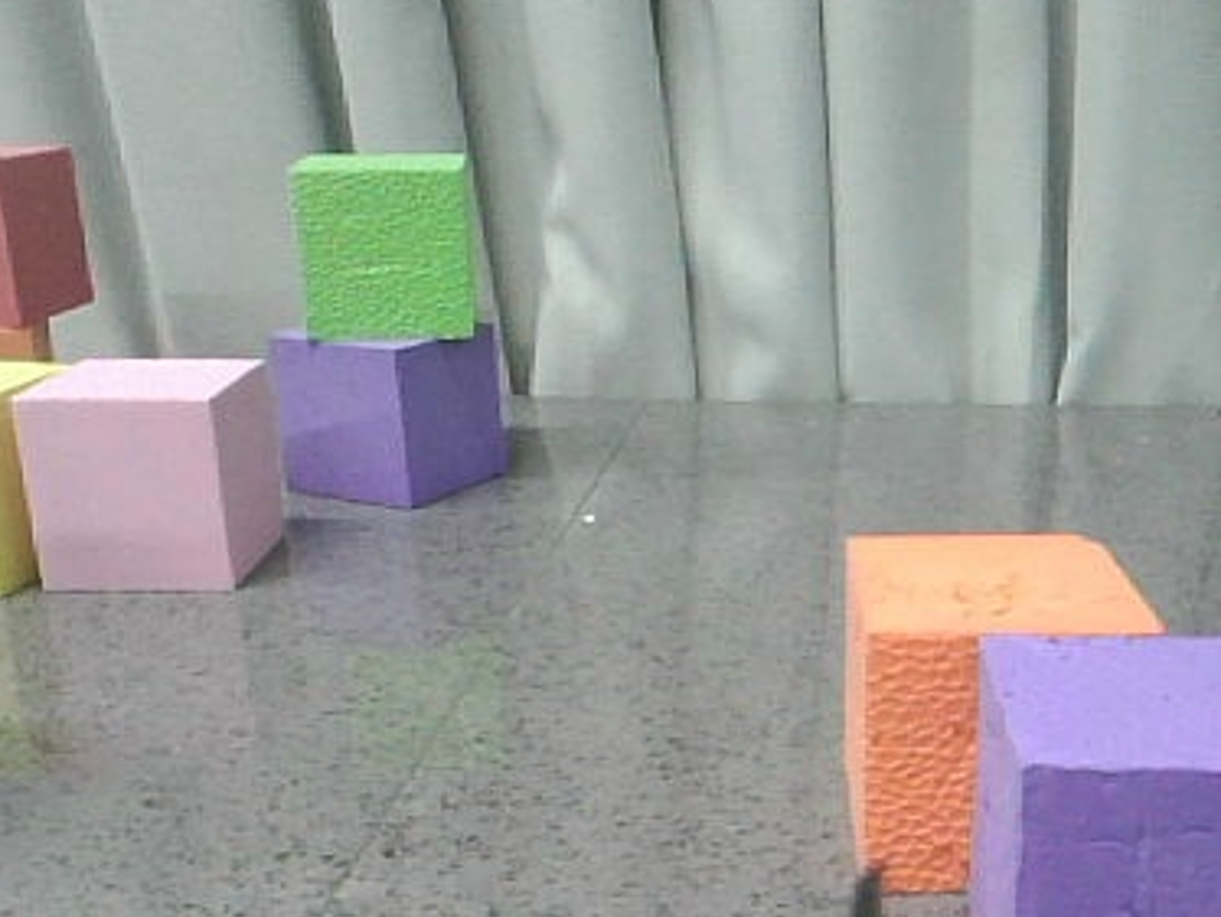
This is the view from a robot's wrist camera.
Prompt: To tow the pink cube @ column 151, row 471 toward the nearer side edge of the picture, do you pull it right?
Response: no

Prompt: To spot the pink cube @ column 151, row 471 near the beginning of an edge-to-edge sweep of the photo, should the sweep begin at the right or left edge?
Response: left

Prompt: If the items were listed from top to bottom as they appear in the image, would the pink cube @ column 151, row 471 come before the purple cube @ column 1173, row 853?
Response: yes

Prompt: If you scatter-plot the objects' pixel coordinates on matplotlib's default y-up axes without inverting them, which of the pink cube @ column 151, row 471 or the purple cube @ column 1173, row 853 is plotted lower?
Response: the pink cube

